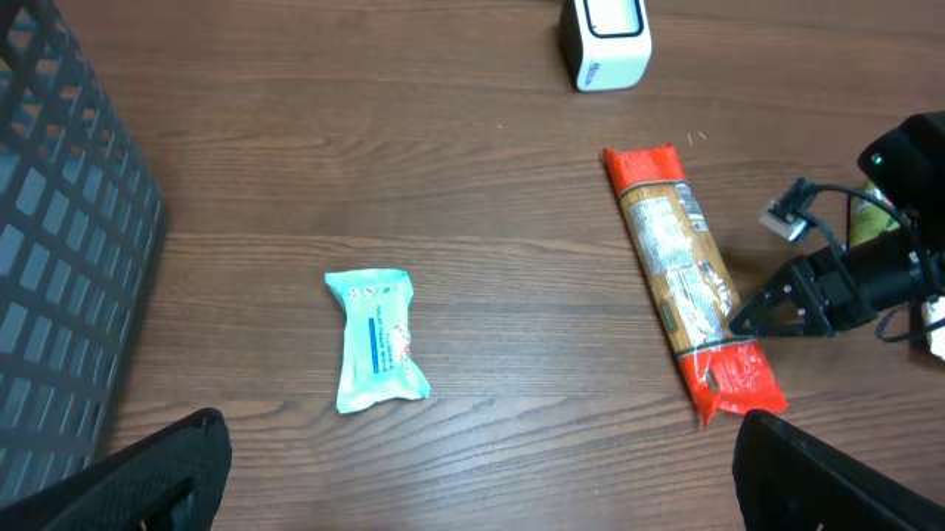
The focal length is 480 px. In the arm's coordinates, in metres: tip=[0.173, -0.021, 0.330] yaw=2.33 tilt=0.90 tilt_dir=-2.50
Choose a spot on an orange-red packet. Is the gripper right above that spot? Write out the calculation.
Orange-red packet: at (724, 363)
Going straight down, the gripper lands at: (414, 474)
Offset right in the image ≈ 0.279 m
Offset up in the image ≈ 0.096 m
Image right, in the arm's axes = (cos(yaw), sin(yaw)) = (cos(2.33), sin(2.33)) = (-0.688, 0.725)
Image up, in the arm's axes = (-sin(yaw), cos(yaw)) = (-0.725, -0.688)
Move = offset right × image right + offset up × image up = 0.279 × (-0.688, 0.725) + 0.096 × (-0.725, -0.688) = (-0.262, 0.136) m
Goal = tip + move = (0.173, -0.021) + (-0.262, 0.136) = (-0.089, 0.115) m
Distance to move = √((-0.262)² + 0.136²) = 0.295 m
Lined up (within 0.02 m)? 0.295 ≥ 0.02, so no
